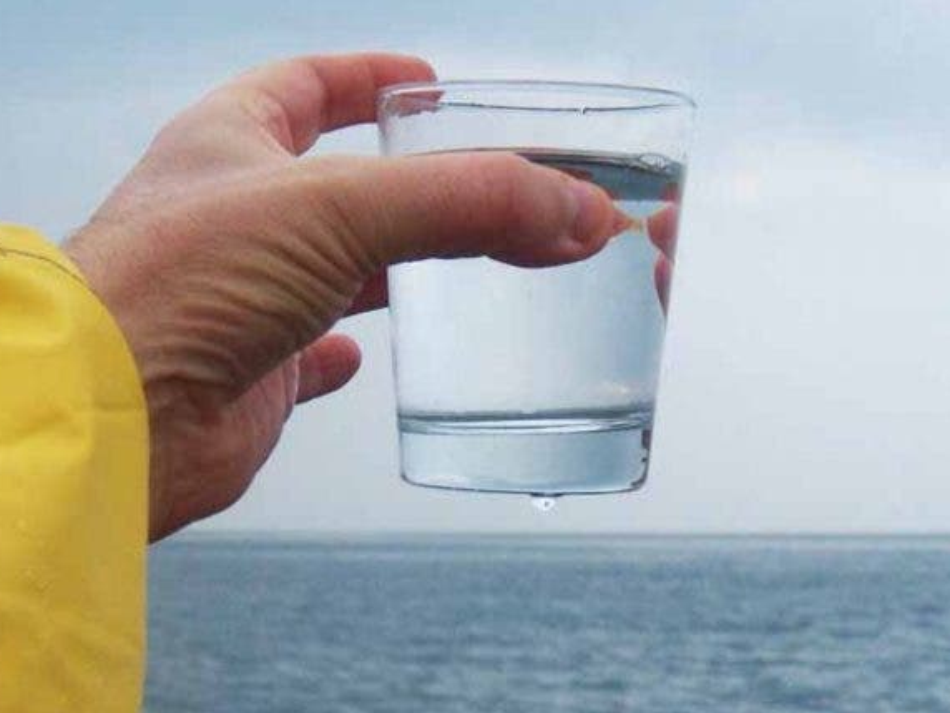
<question>From where this photo was taken, how far away is the clear glass tumbler at pixel (552,324), in mm? Reply in plain English.</question>
<answer>The depth is 742 mm.</answer>
<question>How far into the scene is point (457,263), counting from the camera, in mm? Reply in plain English.</question>
<answer>751 mm or so.</answer>
<question>Along the viewing direction, how far away is point (98,531), in mm? Reply in plain English.</question>
<answer>It's about 640 mm away.</answer>
<question>What's the camera depth reading for point (67,303), in mm? Reply in plain English.</question>
<answer>648 mm, roughly.</answer>
<question>So how far away from us is point (419,454) in this picture, in mm? Reply in plain English.</question>
<answer>Roughly 769 mm from the viewpoint.</answer>
<question>Measure point (67,303) to the clear glass tumbler at pixel (552,324), straight line. Report lengths in mm. Reply in plain English.</question>
<answer>Best guess: 136 mm.</answer>
<question>How long would a straight line from point (419,454) to point (98,531) be, in mm? Reply in plain English.</question>
<answer>approx 143 mm</answer>
